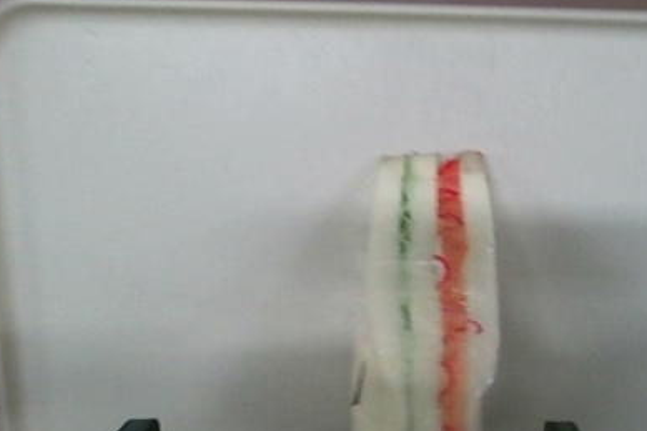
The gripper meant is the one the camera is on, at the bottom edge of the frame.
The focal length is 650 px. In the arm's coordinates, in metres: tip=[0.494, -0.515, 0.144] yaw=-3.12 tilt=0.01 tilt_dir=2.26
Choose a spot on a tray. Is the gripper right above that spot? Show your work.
Tray: at (170, 155)
Spot straight below the gripper: (370, 324)
Gap right in the image ~ -0.092 m
Gap up in the image ~ 0.060 m
Image right, in the arm's axes = (cos(yaw), sin(yaw)) = (cos(-3.12), sin(-3.12)) = (-1.000, -0.022)
Image up, in the arm's axes = (-sin(yaw), cos(yaw)) = (0.022, -1.000)
Move = gap right * image right + gap up * image up = -0.092 * (-1.000, -0.022) + 0.060 * (0.022, -1.000) = (0.093, -0.058) m
New position = tip + move = (0.494, -0.515) + (0.093, -0.058) = (0.587, -0.573) m
Length of the move = sqrt(0.093**2 + (-0.058)**2) = 0.110 m
Lined up (within 0.02 m)? 0.110 >= 0.02, so no
